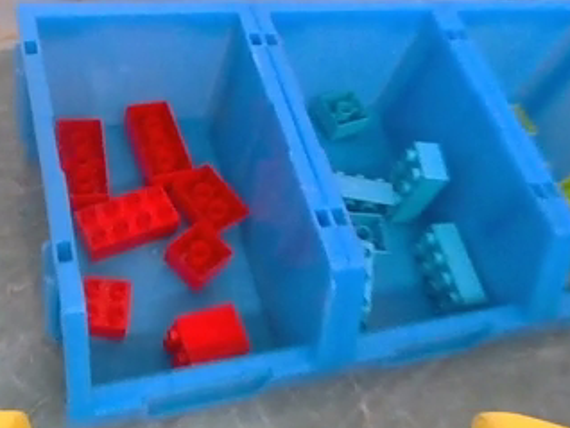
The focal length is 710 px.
Question: How much distance separates the camera from pixel [348, 178], in centimetres? Round it.
Answer: 52 cm

Question: How far does the camera sit from pixel [65, 133], in centimetres? Round it.
Answer: 48 cm

Question: What is the direct line distance between pixel [15, 303] and pixel [386, 341], in centimetres? Round it.
Answer: 23 cm

Question: between pixel [386, 341] and pixel [382, 144] which is further from camera
Answer: Pixel [382, 144]

Question: How far does the camera sit from pixel [15, 303], in centimetres? Round it.
Answer: 43 cm

Question: How much distance separates the camera from pixel [153, 219], in centimetres? Round it.
Answer: 46 cm

Question: Quick one: depth of pixel [176, 219], in centimetres? Round it.
Answer: 47 cm

Question: distance pixel [176, 219] and pixel [65, 133]
In centimetres, please. Round it.
Answer: 10 cm

